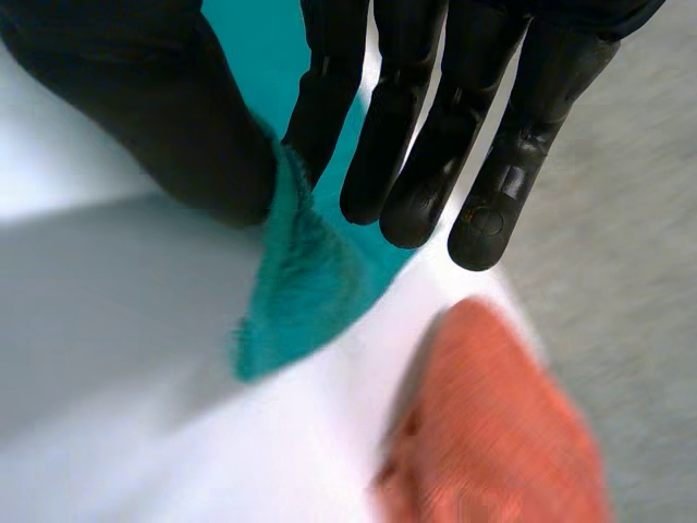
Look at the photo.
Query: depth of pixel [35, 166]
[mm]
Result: Approx. 170 millimetres.
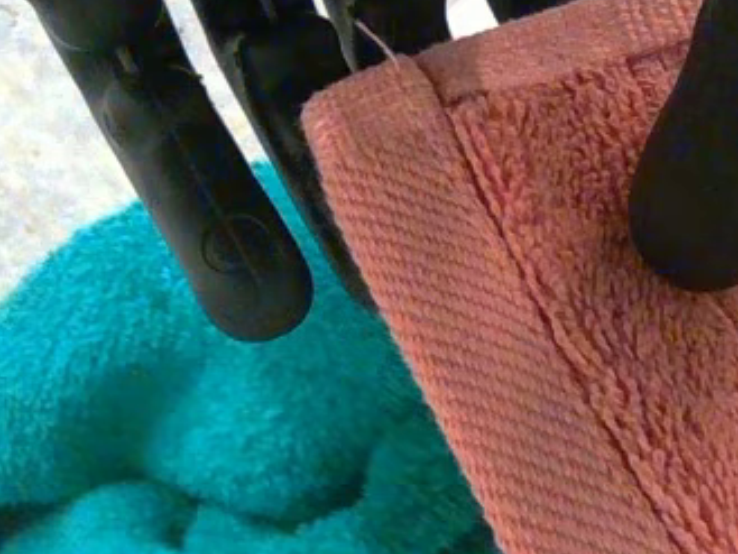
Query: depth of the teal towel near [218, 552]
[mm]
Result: Approx. 168 millimetres.
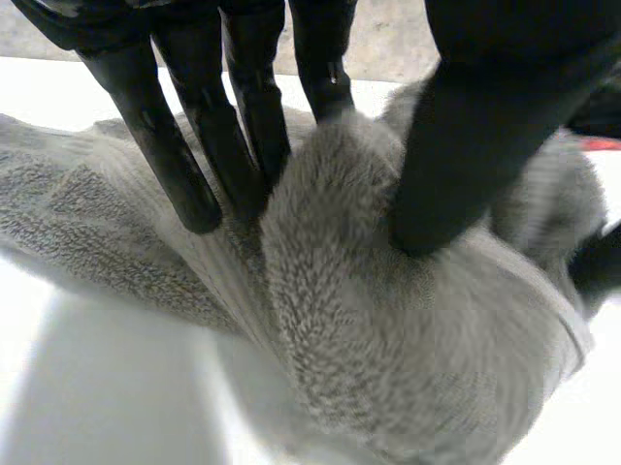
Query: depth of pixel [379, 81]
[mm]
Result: Approx. 830 millimetres.
